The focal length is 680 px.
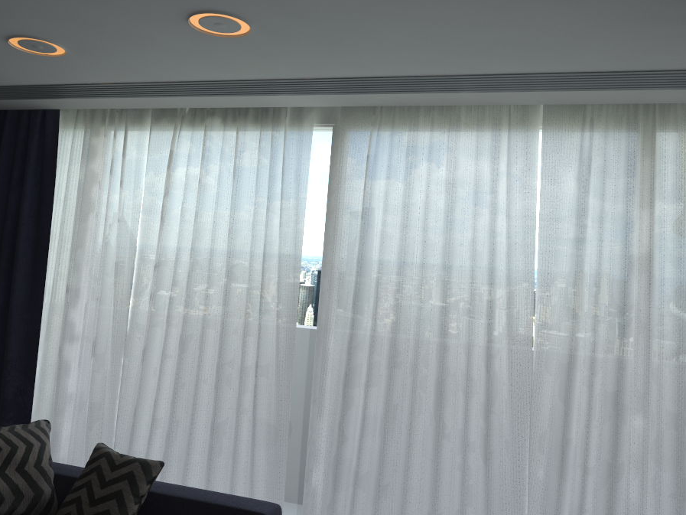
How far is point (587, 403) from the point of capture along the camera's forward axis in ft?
10.9

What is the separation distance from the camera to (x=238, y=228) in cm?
401

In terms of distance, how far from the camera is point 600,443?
3.35 metres

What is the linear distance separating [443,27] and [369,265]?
5.05 feet

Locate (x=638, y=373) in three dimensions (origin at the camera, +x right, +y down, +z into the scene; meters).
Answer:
(1.42, 0.55, 3.29)

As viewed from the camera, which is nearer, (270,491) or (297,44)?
(297,44)

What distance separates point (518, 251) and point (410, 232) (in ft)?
1.87

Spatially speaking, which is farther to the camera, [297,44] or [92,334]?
[92,334]

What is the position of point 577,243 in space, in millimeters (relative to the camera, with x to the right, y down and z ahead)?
(1158, -69, 3341)

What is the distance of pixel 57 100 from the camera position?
4125 mm

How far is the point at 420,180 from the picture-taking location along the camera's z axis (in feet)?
12.1

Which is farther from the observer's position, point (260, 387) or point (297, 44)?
point (260, 387)

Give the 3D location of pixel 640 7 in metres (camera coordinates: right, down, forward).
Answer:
(1.01, -0.84, 2.22)

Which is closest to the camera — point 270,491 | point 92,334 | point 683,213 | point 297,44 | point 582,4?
point 582,4

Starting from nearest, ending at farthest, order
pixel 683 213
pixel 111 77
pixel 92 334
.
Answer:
1. pixel 683 213
2. pixel 111 77
3. pixel 92 334

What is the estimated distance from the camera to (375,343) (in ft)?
12.1

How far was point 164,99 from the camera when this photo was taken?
391cm

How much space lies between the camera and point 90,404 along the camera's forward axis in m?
4.20

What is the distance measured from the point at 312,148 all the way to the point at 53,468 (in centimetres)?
221

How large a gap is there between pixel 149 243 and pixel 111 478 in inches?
57.0

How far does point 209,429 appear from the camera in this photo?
4.00 meters

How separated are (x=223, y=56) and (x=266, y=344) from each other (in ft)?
5.48

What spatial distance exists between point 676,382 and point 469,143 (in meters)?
1.54
